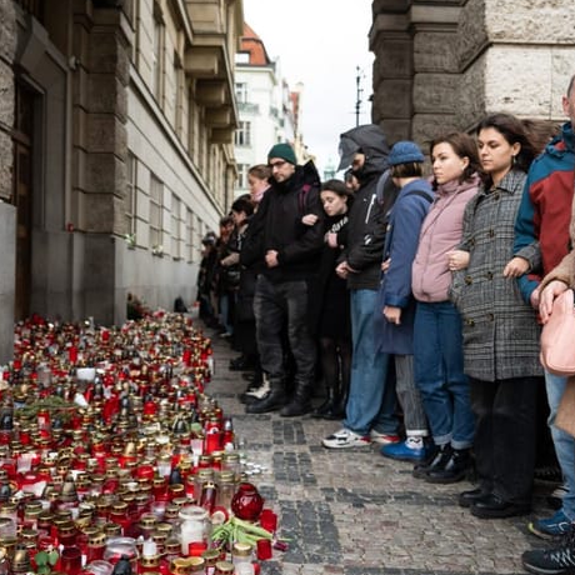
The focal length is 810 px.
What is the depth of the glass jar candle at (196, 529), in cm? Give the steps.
Edge pixels: (192, 504), (192, 553)
True size ≈ 18.5 cm
Apparent size = 553 − 504 = 49 px
Distance from the camera = focal length × true size / apparent size = 810 × 18.5 / 49 = 305.8 cm
